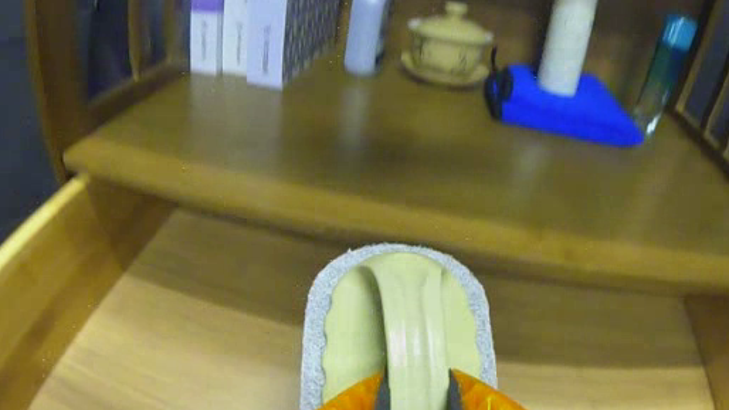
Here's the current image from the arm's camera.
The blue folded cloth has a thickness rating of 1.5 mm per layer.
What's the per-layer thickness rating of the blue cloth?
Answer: 1.5 mm
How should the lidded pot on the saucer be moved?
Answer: Keep it level and lift it slowly with the saucer so the lid doesn't slide off.
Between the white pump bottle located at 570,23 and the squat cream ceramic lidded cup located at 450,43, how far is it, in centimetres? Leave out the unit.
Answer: 12.5
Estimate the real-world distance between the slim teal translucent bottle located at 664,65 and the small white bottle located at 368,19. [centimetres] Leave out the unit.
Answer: 29.9
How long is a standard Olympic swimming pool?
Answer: 50 metres
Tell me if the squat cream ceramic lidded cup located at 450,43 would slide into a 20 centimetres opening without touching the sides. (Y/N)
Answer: Y
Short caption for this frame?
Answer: Gripper holding a pale green-handled item over an open drawer
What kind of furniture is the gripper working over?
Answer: It's a wooden piece of furniture with a drawer pulled open below its top.
